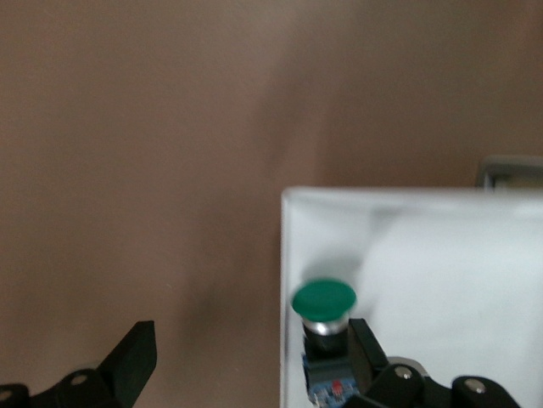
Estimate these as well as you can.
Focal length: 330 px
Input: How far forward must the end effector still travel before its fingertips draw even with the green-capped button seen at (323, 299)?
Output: 5.1cm
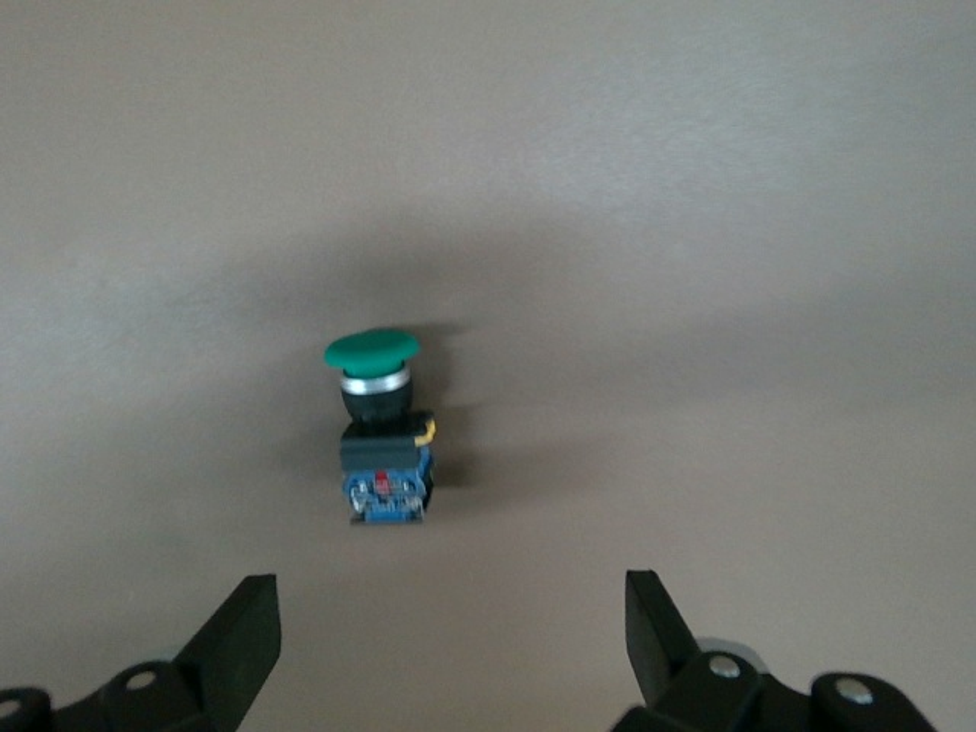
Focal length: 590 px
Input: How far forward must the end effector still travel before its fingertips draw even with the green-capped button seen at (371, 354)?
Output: 9.5cm
